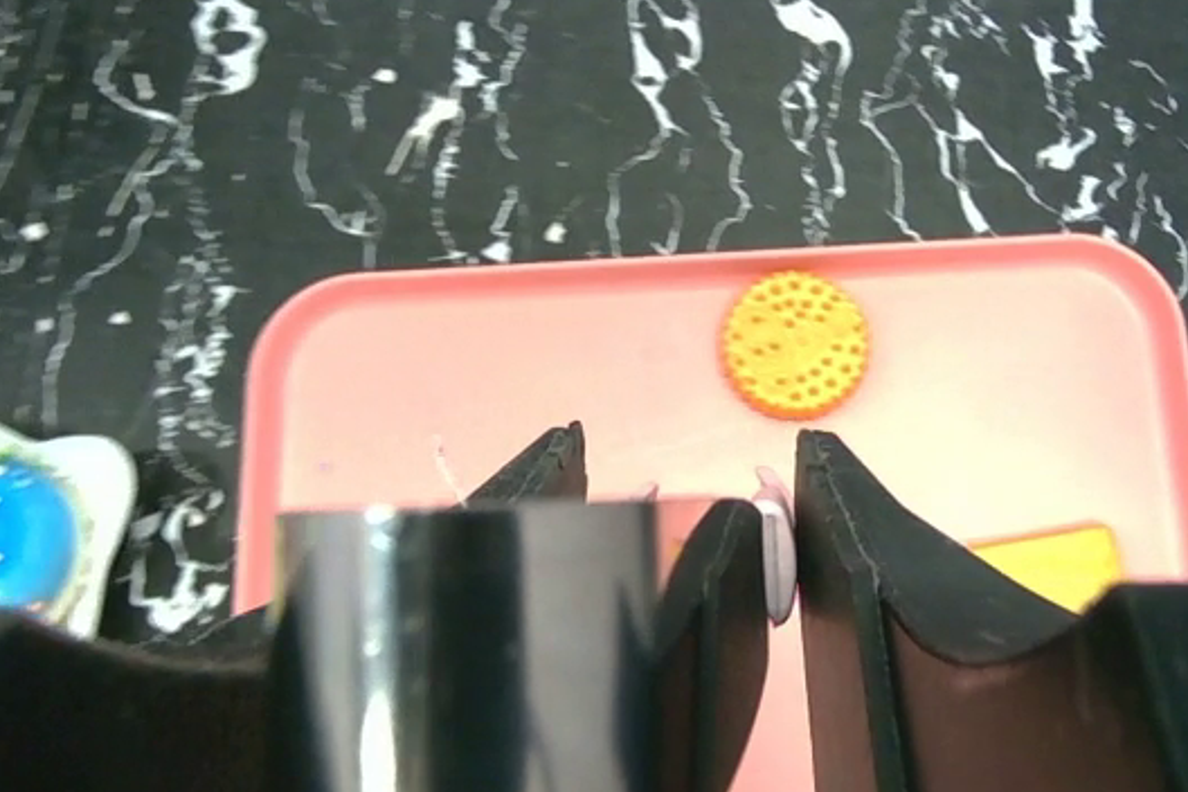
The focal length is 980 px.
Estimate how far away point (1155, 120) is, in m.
0.348
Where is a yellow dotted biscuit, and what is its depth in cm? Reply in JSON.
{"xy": [795, 320], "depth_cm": 32.0}
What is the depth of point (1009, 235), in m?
0.340
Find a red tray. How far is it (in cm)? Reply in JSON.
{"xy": [1015, 417], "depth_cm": 32.1}
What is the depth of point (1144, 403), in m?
0.321
